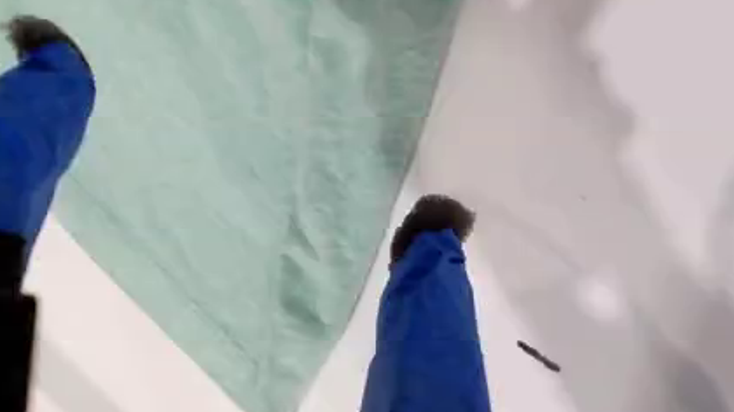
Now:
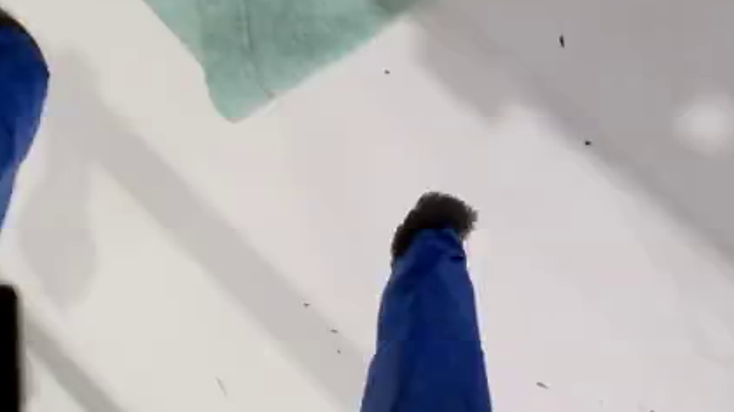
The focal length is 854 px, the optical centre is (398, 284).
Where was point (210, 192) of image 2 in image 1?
[75, 327]
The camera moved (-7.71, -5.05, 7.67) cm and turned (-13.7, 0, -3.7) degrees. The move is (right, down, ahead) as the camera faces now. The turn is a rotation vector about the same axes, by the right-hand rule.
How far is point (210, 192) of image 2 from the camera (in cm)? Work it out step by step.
In image 1: (75, 327)
Lens distortion: small
With the camera's turn undone = (75, 327) rotated by (13.7, 0, 3.7) degrees = (73, 99)
Shift in x = 73 - 210 = -137 px
Pixels from centre = 73 - 398 = -325 px
Depth = (focal length · move right - pixels from centre · move ahead) / shift = (854 · (-7.71) - (-325) · 7.67) / (-137) = (-6584.34 - (-2492.75)) / (-137) = -4091.59 / (-137) = 29.9 cm
